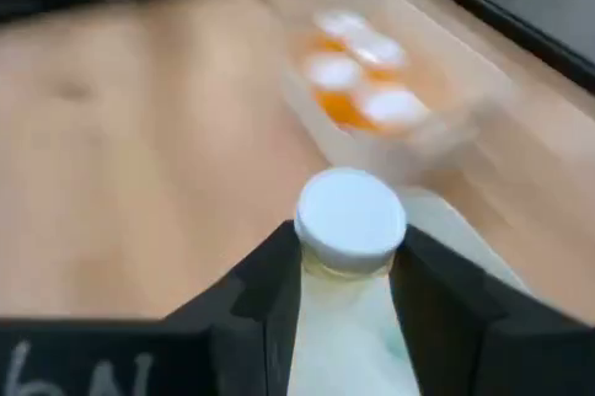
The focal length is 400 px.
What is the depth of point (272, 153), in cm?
38.6
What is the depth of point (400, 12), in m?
0.454
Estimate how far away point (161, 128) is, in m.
0.411
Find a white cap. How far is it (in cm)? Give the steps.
Position in the image: (350, 219)
Endpoints: (302, 189), (393, 250)
Size in pixels = √((393 - 302)² + (250 - 189)²) = 110 px
Physical size ≈ 2.5 cm
Depth = focal length · physical size / size in pixels = 400 · 2.5 / 110 = 9.1 cm
